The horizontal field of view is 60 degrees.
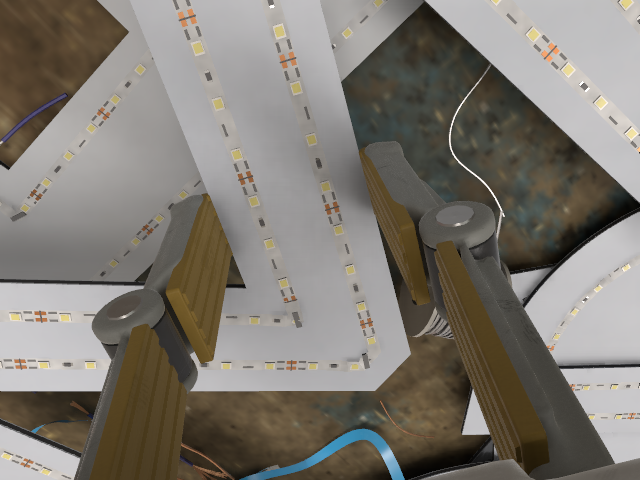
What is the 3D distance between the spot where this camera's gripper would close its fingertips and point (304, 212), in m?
0.017

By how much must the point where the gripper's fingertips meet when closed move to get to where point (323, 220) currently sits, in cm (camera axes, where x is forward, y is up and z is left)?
(1.8, 0.3, -0.9)

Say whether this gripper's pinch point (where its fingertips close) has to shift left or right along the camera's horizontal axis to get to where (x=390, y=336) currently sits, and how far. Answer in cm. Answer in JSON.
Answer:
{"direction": "right", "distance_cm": 3.5}

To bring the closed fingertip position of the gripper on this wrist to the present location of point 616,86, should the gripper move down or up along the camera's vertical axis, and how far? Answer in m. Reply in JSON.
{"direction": "up", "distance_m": 0.045}

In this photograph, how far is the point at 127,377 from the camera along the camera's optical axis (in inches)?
4.28

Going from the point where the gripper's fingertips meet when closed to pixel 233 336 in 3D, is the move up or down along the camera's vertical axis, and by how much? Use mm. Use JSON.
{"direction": "down", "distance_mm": 41}

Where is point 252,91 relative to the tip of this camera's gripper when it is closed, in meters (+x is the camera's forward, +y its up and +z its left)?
(-0.004, 0.041, 0.013)

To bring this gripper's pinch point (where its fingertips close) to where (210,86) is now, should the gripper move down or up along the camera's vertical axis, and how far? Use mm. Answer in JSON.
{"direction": "up", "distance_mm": 42}

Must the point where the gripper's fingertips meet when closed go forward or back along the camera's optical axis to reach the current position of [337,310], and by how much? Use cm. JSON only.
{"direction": "forward", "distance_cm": 3.6}

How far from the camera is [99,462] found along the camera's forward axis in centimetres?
9.1

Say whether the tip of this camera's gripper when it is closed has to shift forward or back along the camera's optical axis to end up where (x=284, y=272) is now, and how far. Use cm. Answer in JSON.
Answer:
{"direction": "forward", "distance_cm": 2.6}

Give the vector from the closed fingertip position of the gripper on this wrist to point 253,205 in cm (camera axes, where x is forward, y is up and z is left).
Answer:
(1.2, 0.7, 1.4)

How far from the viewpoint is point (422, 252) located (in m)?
0.143

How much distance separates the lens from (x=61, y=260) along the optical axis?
0.870 ft

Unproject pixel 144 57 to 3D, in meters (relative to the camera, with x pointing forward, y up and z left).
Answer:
(0.225, 0.074, 0.071)

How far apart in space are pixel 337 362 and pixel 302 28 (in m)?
0.125

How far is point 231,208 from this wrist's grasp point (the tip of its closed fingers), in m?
0.026

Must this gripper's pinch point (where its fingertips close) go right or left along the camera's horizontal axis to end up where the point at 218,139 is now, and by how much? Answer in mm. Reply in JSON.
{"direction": "left", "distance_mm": 24}

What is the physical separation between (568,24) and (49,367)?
21.3 cm

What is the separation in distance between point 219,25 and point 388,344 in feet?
0.428
